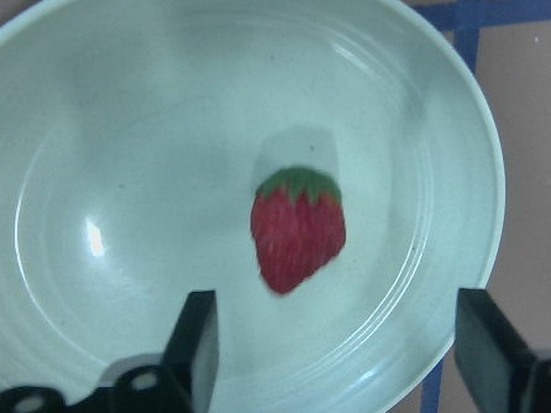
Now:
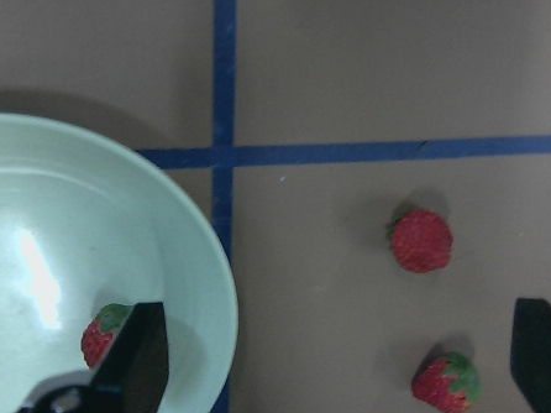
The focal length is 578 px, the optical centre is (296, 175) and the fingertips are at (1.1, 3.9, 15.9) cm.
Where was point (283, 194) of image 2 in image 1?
[537, 60]
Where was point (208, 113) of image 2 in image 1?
out of view
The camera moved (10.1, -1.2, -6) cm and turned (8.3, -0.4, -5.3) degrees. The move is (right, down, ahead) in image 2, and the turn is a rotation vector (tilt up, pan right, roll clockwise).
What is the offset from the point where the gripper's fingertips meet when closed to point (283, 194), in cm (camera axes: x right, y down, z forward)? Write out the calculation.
In image 1: (537, 60)
Lens distortion: small
Without the rotation = (537, 60) rotated by (-8.3, 0.4, 5.3) degrees = (544, 167)
Parallax in x = 544 - 283 = 261 px
Pixels from centre = 544 - 296 = 248 px
Depth = (focal length × move right - pixels from centre × move ahead) / parallax = (578 × 10.1 - 248 × (-6)) / 261 = (5837.8 - (-1488)) / 261 = 7325.8 / 261 = 28.1 cm
Right of the camera = (x - centre x) × depth / focal length = (283 - 296) × 28.1 / 578 = -0.6 cm
Down from the camera = (y - centre y) × depth / focal length = (194 - 175) × 28.1 / 578 = 0.9 cm
Offset = (right, down, depth) - fingertips = (-0.6, 0.9, 28.1) - (1.1, 3.9, 15.9) = (-1.7, -3.0, 12.2) cm
Would closing now pinch that exact spot? no
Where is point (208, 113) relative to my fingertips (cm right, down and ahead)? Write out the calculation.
In image 1: out of view, so can't triangulate
Depth by eye ≈ 26.1 cm
Right of the camera = (x - centre x) × depth / focal length = (208 - 296) × 26.1 / 578 = -4.0 cm
Down from the camera = (y - centre y) × depth / focal length = (113 - 175) × 26.1 / 578 = -2.8 cm
Offset = (right, down, depth) - fingertips = (-4.0, -2.8, 26.1) - (1.1, 3.9, 15.9) = (-5.1, -6.7, 10.2) cm
Would closing now pinch that exact spot? no
